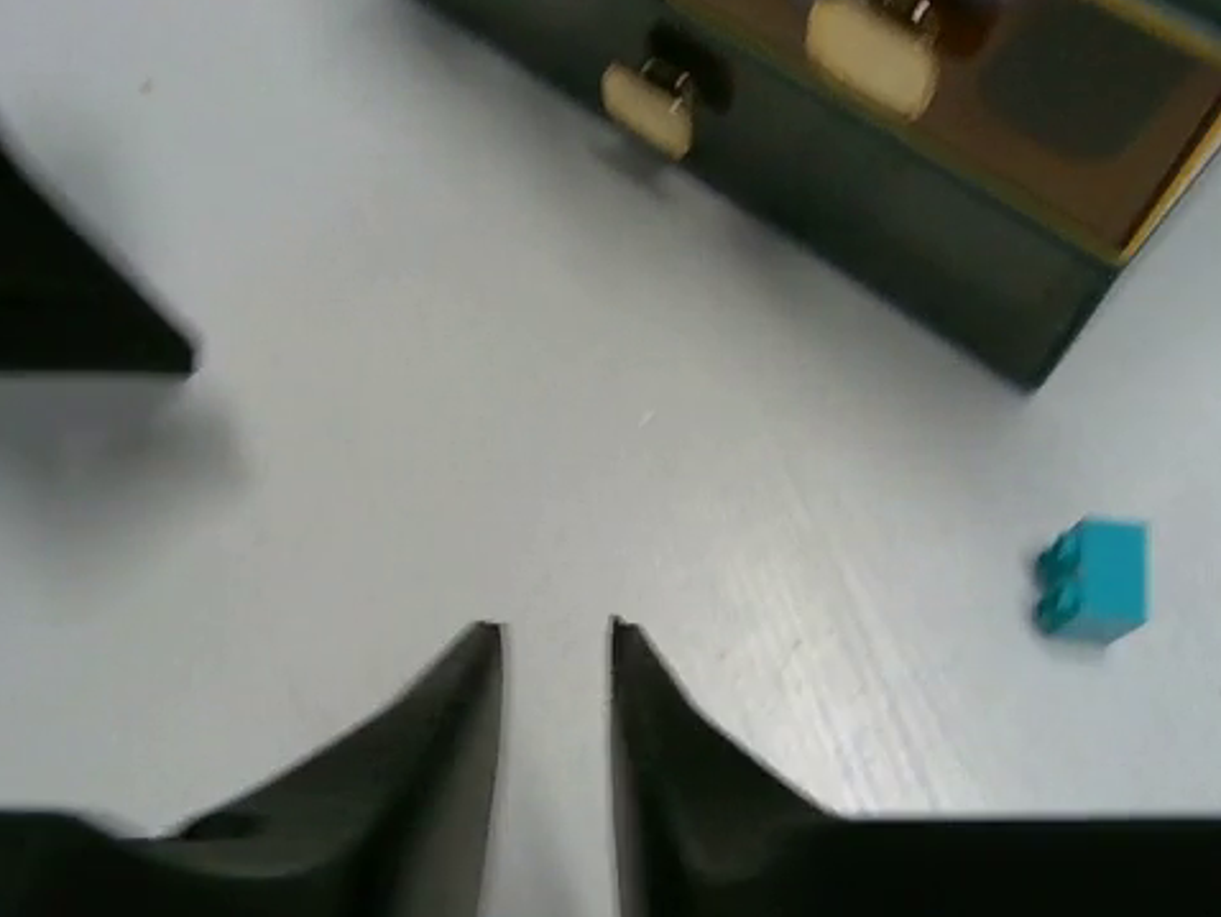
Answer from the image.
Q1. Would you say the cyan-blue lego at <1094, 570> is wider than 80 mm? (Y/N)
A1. N.

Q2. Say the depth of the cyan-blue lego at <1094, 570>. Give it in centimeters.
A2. 30.0

